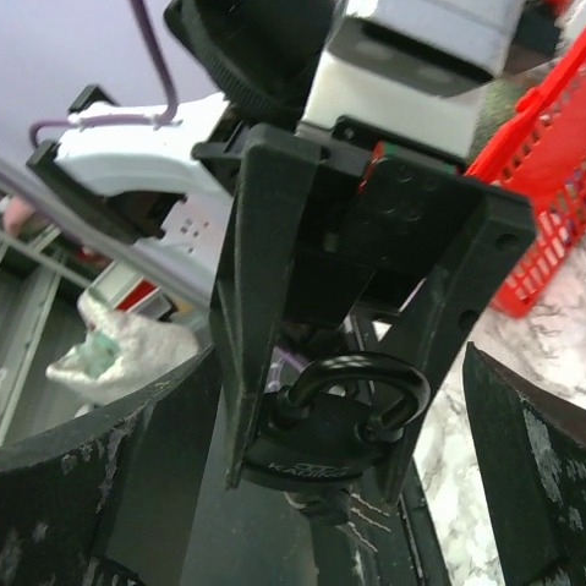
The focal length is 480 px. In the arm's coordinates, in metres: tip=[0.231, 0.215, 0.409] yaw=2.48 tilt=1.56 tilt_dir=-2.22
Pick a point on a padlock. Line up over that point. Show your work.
Padlock: pixel (318, 439)
Where the gripper would land: (389, 394)
Offset right in the image: about -0.030 m
Offset up in the image: about -0.010 m
Image right, in the arm's axes = (cos(yaw), sin(yaw)) = (cos(2.48), sin(2.48)) = (-0.789, 0.614)
Image up, in the arm's axes = (-sin(yaw), cos(yaw)) = (-0.614, -0.789)
Move = offset right * image right + offset up * image up = -0.030 * (-0.789, 0.614) + (-0.010) * (-0.614, -0.789) = (0.030, -0.011) m
New position = tip + move = (0.231, 0.215) + (0.030, -0.011) = (0.261, 0.204) m
Distance to move = sqrt(0.030^2 + (-0.011)^2) = 0.032 m
Already lined up (within 0.02 m)? 0.032 >= 0.02, so no
